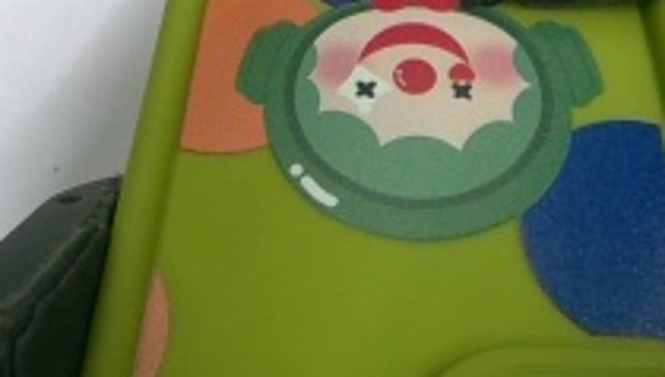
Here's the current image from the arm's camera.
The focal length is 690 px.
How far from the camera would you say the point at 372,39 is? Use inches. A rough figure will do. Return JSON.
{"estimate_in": 3}
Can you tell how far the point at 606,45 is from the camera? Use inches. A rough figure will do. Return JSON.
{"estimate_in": 3}
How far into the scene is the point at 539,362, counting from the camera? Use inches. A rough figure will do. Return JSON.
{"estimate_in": 3}
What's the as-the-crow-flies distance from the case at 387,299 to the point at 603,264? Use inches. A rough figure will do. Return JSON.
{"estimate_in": 1}
